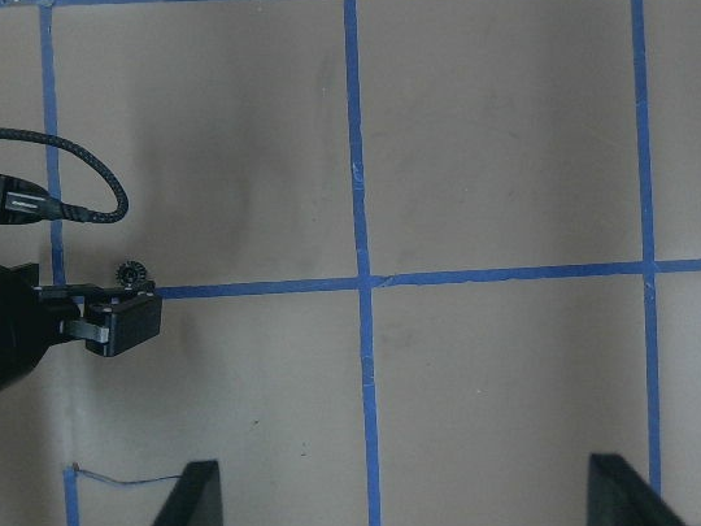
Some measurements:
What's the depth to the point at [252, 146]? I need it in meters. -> 0.488 m
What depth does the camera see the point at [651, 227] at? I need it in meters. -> 0.500 m
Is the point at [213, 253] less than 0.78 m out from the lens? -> Yes
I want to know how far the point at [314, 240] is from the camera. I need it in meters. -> 0.493 m
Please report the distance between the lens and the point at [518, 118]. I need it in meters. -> 0.493 m
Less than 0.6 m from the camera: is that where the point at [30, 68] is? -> Yes
